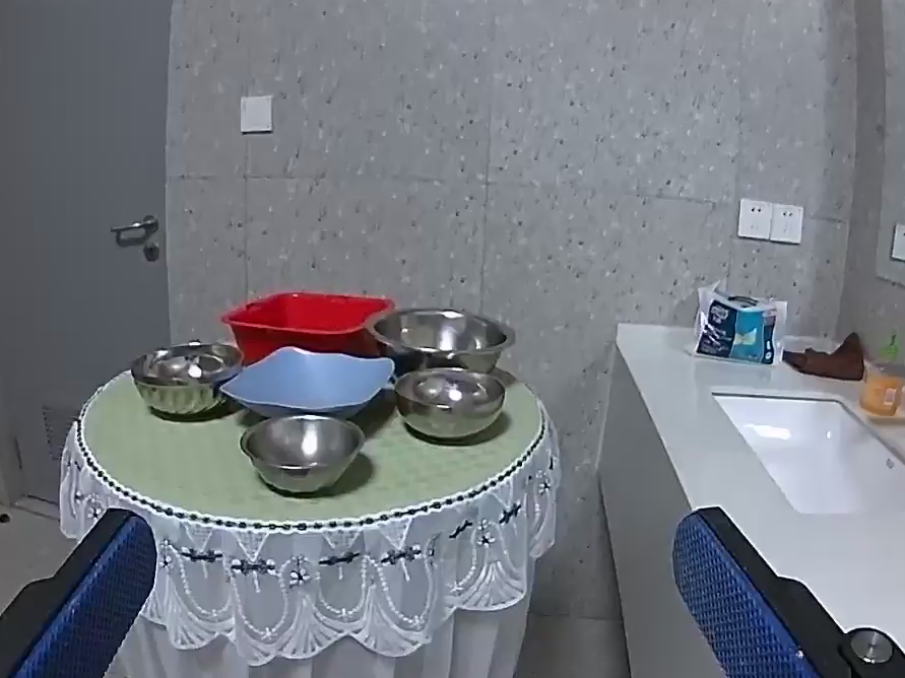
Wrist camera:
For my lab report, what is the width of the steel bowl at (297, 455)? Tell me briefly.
Roughly 10.9 cm.
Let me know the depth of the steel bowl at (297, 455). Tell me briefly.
60.4 cm or so.
